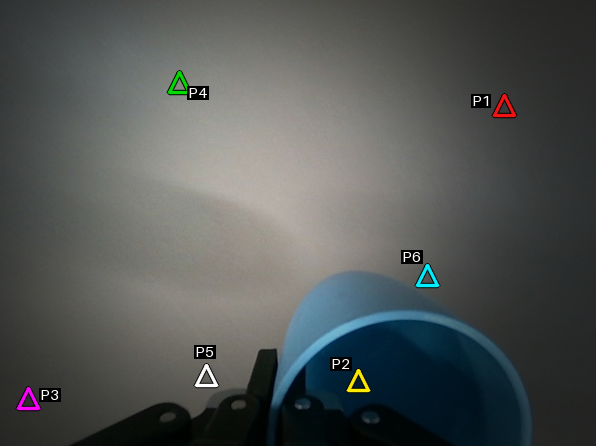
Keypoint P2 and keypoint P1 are 229 mm apart.
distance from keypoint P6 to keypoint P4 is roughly 239 mm
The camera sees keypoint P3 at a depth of 338 mm.
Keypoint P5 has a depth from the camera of 340 mm.
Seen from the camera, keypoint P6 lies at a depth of 328 mm.
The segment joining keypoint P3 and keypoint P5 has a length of 150 mm.
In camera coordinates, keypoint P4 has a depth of 292 mm.
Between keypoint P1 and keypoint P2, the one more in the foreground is keypoint P2.
